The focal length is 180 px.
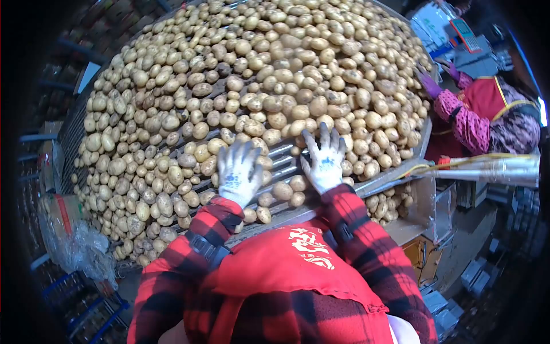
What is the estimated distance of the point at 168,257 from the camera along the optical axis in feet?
0.90

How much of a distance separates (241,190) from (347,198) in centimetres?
23.4

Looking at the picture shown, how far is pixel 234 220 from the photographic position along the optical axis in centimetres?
36.6

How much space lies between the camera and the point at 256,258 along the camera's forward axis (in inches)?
9.52

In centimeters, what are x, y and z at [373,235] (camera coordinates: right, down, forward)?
(18.0, 10.7, 31.5)

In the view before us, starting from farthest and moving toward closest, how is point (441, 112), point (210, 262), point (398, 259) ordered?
point (441, 112) > point (210, 262) > point (398, 259)

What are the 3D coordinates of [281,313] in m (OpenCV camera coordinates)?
(-0.003, 0.129, 0.137)

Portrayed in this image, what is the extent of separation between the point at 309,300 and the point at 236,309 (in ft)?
0.26

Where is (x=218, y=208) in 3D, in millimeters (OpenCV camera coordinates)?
(-141, 55, 352)

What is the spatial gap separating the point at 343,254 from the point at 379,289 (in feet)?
0.51

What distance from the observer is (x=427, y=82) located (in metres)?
0.42

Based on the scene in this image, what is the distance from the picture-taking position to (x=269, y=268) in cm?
21.3

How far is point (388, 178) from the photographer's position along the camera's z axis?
0.48m

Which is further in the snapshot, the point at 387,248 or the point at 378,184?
the point at 378,184

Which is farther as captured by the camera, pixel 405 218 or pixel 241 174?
pixel 405 218

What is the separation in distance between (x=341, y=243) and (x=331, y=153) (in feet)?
0.71

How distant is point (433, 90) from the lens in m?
0.40

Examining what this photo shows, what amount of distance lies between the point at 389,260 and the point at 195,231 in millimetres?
389

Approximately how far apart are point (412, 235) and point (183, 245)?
0.78 meters

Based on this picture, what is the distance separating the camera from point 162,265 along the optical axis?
0.826ft

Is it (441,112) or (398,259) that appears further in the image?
(441,112)

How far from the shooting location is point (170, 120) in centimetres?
41.7

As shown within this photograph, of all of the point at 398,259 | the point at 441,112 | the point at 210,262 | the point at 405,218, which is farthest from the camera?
the point at 405,218
